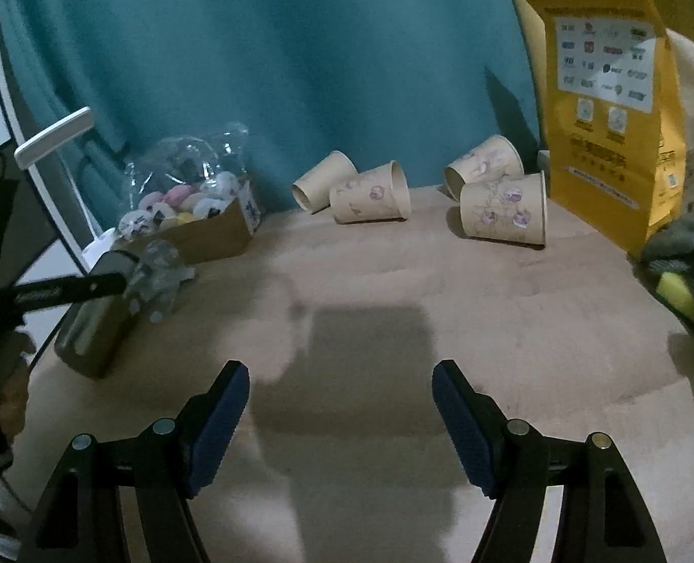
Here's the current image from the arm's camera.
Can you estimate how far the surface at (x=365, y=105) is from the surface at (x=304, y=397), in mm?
It's about 349 mm.

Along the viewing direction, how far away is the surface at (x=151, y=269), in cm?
Close to 32.2 cm.

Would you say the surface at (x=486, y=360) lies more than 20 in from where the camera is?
No.

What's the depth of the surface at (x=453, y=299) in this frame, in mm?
246 mm from the camera.

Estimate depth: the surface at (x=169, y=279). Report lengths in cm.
I'd say 34.0 cm.

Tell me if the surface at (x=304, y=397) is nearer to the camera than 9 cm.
No.

